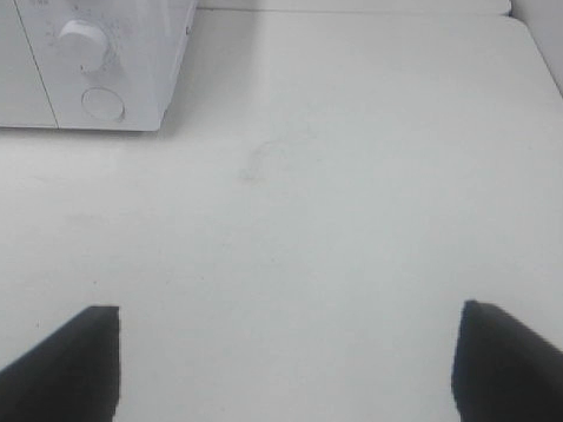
To line the gripper up with the round knob located at x=83, y=41, it needs to move 5.8 in to the left.
